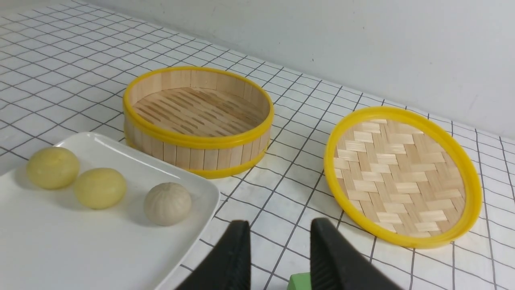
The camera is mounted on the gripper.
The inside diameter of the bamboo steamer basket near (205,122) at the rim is 204 millimetres.
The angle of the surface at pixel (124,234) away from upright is 89 degrees.
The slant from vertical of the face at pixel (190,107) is 89 degrees.
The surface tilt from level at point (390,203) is 13 degrees.
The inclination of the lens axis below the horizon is 35 degrees.
